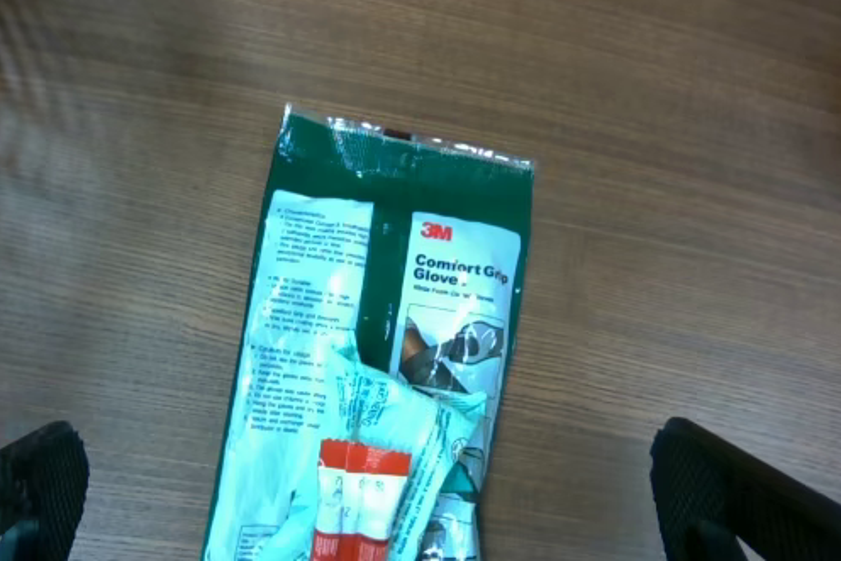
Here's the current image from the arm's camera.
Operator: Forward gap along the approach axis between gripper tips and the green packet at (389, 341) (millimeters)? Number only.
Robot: 149
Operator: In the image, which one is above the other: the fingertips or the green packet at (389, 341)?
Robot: the green packet at (389, 341)
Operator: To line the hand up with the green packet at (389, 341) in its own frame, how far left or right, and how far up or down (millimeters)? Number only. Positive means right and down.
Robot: (5, 80)
